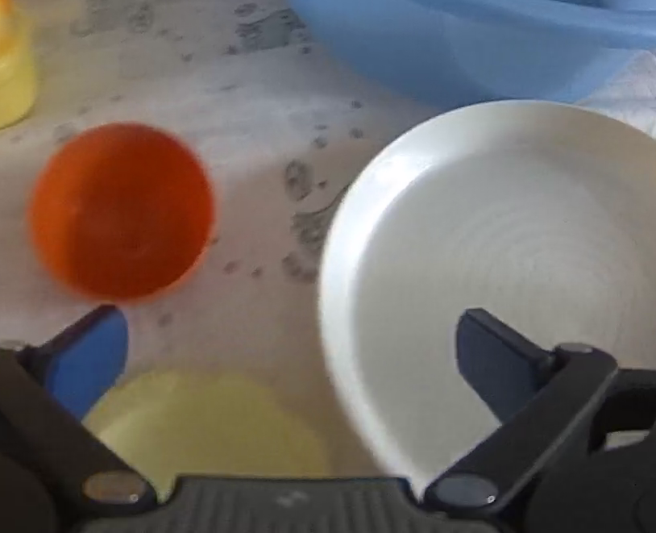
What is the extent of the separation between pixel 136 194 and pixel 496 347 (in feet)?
0.480

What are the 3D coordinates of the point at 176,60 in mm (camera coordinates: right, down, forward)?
(-75, -101, 277)

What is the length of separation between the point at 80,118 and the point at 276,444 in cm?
17.0

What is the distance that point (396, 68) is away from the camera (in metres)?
0.248

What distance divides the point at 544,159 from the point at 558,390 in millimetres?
191

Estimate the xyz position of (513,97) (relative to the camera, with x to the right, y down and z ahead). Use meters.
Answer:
(0.084, -0.073, 0.252)

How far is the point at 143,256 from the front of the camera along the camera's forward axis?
0.714ft

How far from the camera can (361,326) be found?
0.706 ft

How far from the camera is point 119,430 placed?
186 mm

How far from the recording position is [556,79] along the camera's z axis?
0.769 feet

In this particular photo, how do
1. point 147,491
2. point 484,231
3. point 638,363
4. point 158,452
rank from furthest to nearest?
point 484,231
point 638,363
point 158,452
point 147,491

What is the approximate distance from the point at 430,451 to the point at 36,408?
0.143 m

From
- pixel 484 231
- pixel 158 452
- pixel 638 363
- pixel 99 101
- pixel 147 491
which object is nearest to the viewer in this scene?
pixel 147 491

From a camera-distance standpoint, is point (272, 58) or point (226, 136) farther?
point (272, 58)

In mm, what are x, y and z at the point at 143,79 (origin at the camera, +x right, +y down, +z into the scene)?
(-89, -89, 269)

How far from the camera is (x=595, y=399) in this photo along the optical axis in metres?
0.084

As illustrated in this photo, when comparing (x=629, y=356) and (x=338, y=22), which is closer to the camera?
(x=629, y=356)

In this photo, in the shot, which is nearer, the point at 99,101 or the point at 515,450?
the point at 515,450

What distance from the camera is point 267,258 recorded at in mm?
226

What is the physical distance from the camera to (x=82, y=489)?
64 mm

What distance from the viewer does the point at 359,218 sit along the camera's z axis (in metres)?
0.227

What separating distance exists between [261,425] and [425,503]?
0.429 feet

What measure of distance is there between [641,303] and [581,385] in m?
0.159
